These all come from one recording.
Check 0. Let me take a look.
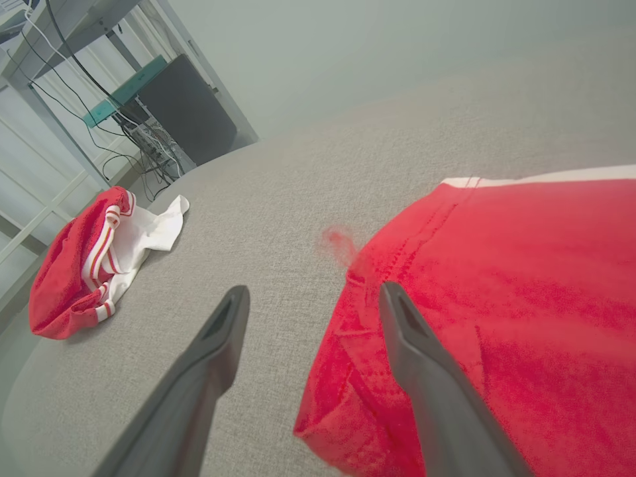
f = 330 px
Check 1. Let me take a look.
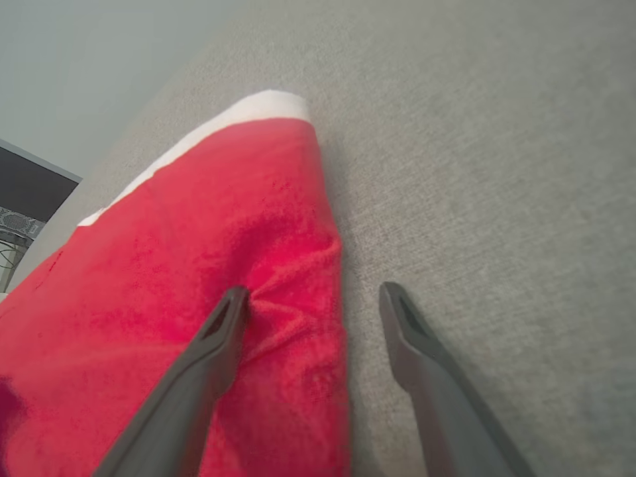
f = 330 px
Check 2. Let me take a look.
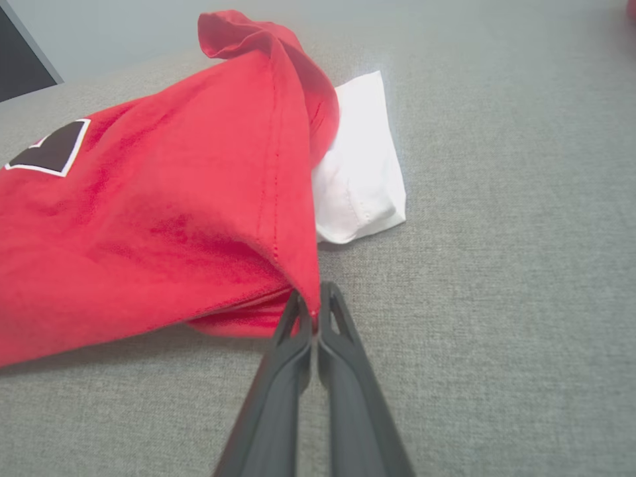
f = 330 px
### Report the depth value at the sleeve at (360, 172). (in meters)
0.155 meters

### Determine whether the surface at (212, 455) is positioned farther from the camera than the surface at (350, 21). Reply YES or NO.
NO

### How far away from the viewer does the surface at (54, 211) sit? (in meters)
0.158 meters

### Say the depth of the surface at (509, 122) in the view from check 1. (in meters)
0.091 meters

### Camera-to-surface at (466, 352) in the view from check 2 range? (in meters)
0.113 meters

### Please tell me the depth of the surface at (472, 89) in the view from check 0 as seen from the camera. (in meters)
0.284 meters

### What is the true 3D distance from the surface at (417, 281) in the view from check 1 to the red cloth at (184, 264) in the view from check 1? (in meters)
0.072 meters

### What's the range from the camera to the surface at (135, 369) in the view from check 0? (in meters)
0.250 meters

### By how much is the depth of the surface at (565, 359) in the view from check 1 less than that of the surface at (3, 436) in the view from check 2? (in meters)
0.064 meters

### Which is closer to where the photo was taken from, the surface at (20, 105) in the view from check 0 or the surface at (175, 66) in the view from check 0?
the surface at (175, 66) in the view from check 0

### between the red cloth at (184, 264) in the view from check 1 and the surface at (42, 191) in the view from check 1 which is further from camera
the surface at (42, 191) in the view from check 1

